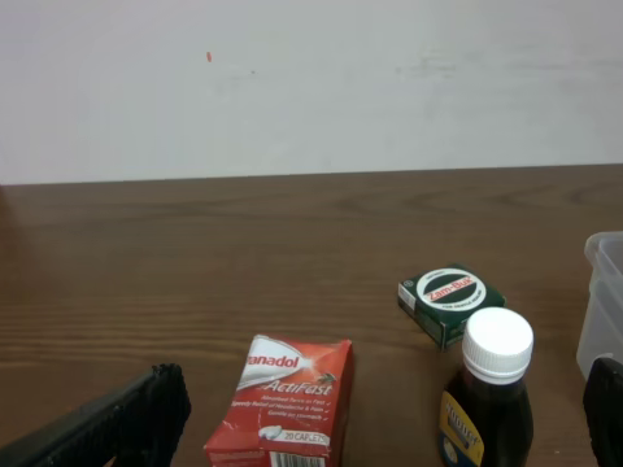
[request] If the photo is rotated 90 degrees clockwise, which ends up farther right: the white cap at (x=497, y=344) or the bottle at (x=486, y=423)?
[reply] the white cap
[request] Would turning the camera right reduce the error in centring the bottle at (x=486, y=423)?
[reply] yes
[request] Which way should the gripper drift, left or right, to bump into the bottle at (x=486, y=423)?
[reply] right
